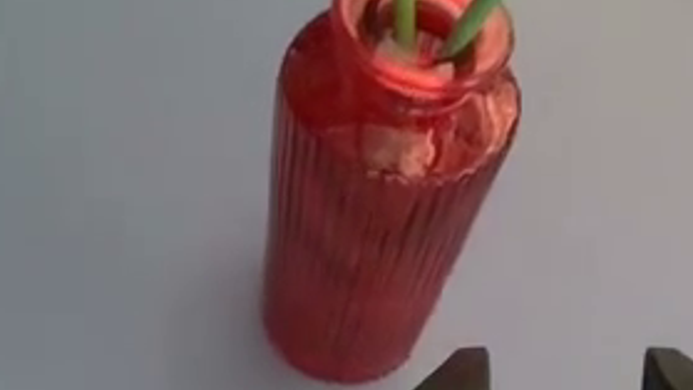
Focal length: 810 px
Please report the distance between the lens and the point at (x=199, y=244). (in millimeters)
270 mm
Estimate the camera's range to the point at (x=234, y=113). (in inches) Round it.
12 in
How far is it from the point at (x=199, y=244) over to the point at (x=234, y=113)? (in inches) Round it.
2 in
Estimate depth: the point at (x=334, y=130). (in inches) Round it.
6 in
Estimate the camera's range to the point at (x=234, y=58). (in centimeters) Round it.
31 cm
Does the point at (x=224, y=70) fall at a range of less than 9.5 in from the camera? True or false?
False
